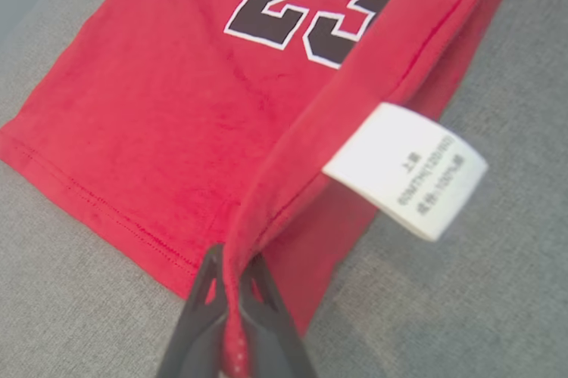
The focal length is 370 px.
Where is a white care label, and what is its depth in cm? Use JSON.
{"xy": [407, 169], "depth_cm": 8.9}
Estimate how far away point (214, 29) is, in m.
0.22
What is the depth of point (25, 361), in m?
0.20
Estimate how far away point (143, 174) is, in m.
0.20
